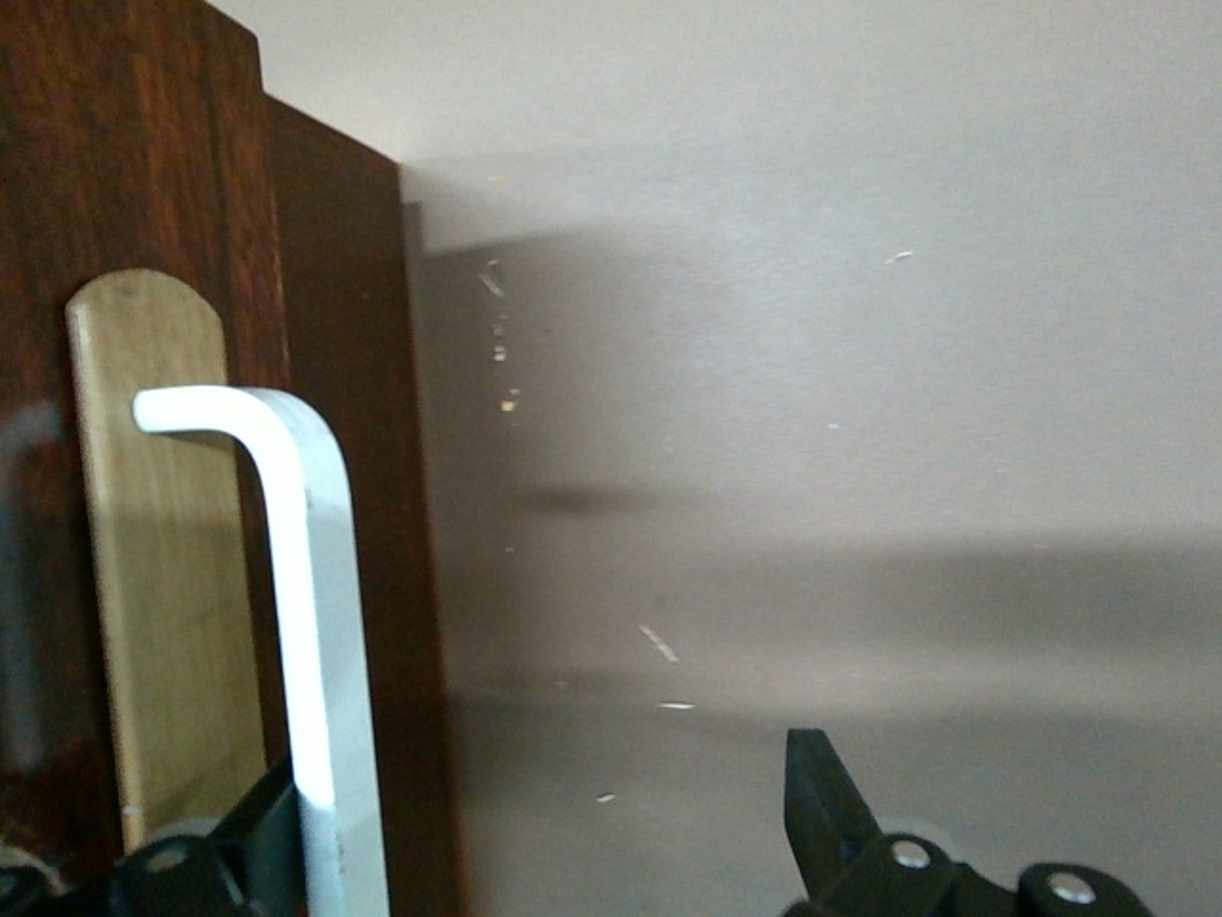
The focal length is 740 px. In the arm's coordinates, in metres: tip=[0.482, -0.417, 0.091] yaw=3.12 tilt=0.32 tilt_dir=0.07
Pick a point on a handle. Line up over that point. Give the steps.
Handle: at (316, 631)
Where the gripper would land: (676, 612)
Error right in the picture: about -0.023 m
Error up in the picture: about 0.042 m (as if seen from straight overhead; perspective puts the point's pixel below the landing spot)
Picture right, in the arm's axes = (cos(yaw), sin(yaw)) = (cos(3.12), sin(3.12)) = (-1.000, 0.022)
Picture up, in the arm's axes = (-sin(yaw), cos(yaw)) = (-0.022, -1.000)
Move = error right * picture right + error up * picture up = -0.023 * (-1.000, 0.022) + 0.042 * (-0.022, -1.000) = (0.022, -0.043) m
New position = tip + move = (0.482, -0.417) + (0.022, -0.043) = (0.504, -0.460) m
Distance to move = sqrt(0.022^2 + (-0.043)^2) = 0.048 m
Lined up to begin with (within 0.02 m)? 0.048 >= 0.02, so no
